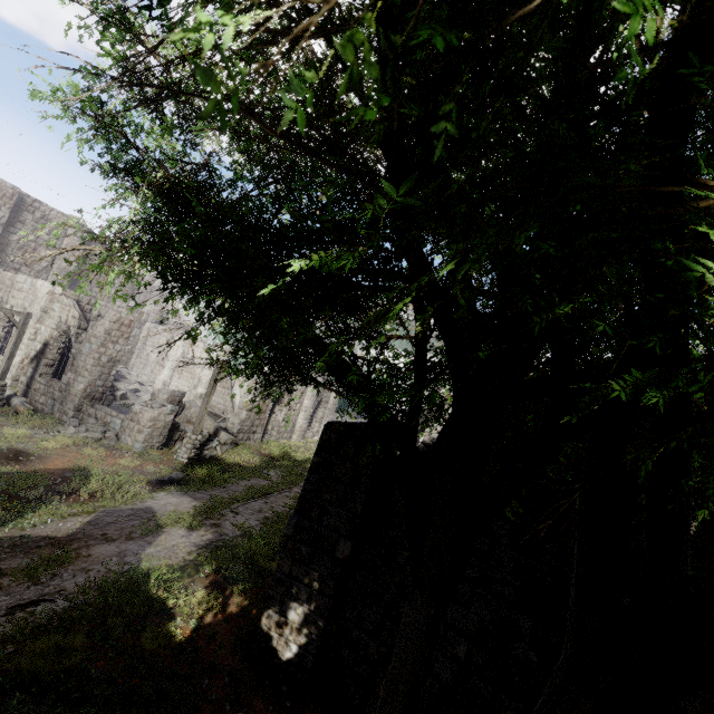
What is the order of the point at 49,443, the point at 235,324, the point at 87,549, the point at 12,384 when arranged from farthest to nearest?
the point at 12,384 > the point at 49,443 > the point at 87,549 > the point at 235,324

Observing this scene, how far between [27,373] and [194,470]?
40.5 feet

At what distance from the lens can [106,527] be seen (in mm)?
9297

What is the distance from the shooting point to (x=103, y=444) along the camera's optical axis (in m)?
15.3

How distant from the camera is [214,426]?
21.0 m

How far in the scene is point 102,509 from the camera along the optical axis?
10016 millimetres

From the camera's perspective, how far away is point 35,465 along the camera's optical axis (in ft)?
38.2

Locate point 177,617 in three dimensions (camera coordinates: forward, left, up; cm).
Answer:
(713, 358, -520)

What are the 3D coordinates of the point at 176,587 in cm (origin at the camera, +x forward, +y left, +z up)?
(805, 406, -519)

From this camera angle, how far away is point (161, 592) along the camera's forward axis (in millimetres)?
7406

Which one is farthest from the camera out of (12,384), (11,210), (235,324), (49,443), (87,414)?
(11,210)

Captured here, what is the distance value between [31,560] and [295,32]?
10743mm

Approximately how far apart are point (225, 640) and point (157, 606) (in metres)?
1.52

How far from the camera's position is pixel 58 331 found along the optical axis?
19312 mm

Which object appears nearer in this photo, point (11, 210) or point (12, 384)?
point (12, 384)

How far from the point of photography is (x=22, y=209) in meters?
25.7

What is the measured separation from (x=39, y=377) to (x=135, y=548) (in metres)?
15.9

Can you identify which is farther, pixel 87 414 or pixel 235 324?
pixel 87 414

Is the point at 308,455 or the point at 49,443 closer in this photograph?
the point at 49,443

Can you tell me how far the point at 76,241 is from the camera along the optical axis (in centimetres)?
2894

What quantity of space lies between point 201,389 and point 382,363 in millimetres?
31260

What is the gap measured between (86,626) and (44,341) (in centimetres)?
1904

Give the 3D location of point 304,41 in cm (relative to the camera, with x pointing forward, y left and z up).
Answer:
(53, 8, 47)
